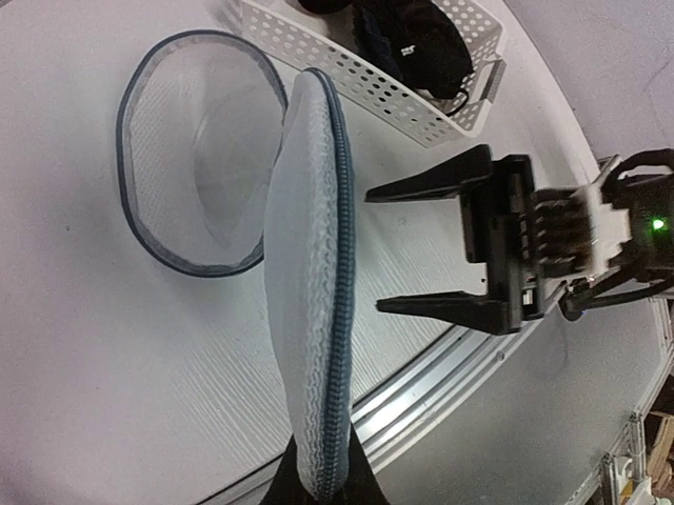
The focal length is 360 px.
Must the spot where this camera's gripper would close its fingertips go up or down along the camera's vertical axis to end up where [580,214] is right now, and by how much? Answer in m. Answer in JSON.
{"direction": "up", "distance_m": 0.066}

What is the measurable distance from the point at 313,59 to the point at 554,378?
55.9 cm

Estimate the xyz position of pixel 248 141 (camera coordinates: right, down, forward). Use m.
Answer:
(-0.085, -0.112, 0.365)

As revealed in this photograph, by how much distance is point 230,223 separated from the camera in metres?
0.36

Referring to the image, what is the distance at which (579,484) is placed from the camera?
19.11 inches

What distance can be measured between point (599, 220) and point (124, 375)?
0.40 metres

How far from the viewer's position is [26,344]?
0.932 feet

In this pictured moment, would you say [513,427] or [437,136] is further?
[513,427]

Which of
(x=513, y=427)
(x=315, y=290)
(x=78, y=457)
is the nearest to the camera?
(x=315, y=290)

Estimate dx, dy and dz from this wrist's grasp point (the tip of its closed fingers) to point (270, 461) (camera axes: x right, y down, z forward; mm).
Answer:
(-64, 187, 257)

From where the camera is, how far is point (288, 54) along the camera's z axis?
0.36m

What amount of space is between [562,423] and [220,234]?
1.978 ft

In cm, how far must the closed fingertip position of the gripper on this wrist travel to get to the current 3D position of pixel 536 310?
16.4

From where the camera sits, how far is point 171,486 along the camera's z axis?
1.033ft

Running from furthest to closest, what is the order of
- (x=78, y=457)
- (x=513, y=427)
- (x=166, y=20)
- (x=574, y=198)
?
(x=513, y=427), (x=166, y=20), (x=78, y=457), (x=574, y=198)

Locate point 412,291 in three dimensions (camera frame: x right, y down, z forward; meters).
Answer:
(0.097, 0.052, 0.405)

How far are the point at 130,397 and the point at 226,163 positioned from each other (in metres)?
0.27

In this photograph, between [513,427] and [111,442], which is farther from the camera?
[513,427]

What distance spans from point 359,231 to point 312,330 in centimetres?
33.3

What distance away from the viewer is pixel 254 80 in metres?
0.37

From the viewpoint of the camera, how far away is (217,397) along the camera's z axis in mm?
340

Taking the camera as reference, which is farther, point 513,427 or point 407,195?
point 513,427

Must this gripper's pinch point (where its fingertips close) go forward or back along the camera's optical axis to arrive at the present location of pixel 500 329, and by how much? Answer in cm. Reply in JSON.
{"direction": "forward", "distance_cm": 9.8}

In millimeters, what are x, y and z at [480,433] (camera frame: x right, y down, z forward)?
(208, 255, 416)

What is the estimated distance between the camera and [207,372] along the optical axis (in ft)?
1.11

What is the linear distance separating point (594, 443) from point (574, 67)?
71.8 centimetres

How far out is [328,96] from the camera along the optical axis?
0.08 m
